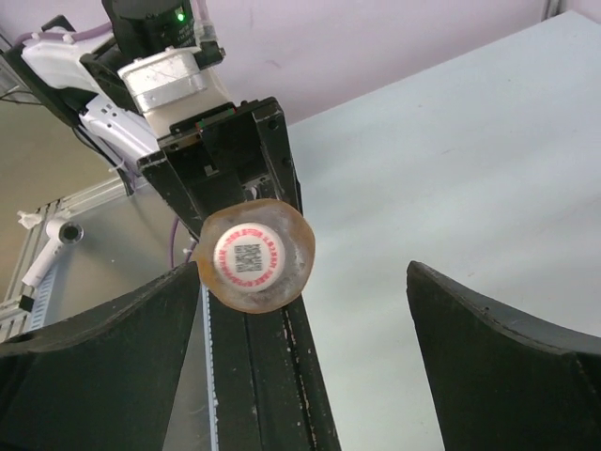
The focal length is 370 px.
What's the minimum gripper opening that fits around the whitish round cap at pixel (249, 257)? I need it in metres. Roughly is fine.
About 0.03 m across.
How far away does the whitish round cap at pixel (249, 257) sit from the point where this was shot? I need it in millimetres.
The depth is 158 mm.
